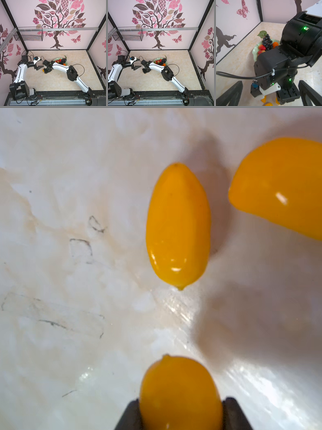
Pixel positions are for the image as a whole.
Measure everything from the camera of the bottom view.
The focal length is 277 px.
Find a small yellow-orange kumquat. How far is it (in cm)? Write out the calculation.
Position in the image: (181, 416)
Edges: (141, 416), (222, 416)
Span in pixels = 222 − 141 = 81 px
Real span ≈ 2.5 cm
Distance from the camera = focal length × real span ÷ span in pixels = 277 × 2.5 ÷ 81 = 8.5 cm
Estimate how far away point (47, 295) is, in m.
0.144
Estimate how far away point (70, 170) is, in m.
0.124
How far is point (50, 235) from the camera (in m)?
0.136
